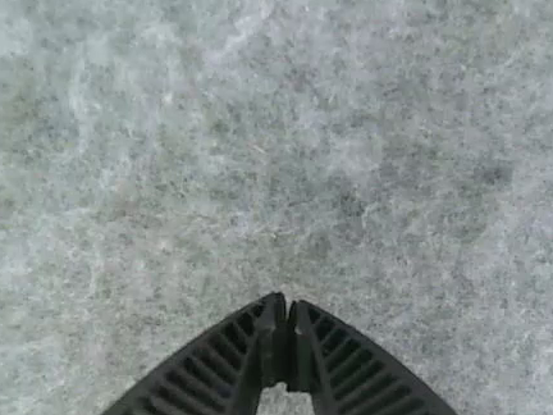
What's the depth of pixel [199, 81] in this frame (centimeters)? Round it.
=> Around 14 centimeters.
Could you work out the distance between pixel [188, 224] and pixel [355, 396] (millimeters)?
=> Looks like 63 millimeters.
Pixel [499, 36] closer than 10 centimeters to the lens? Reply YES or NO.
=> NO.
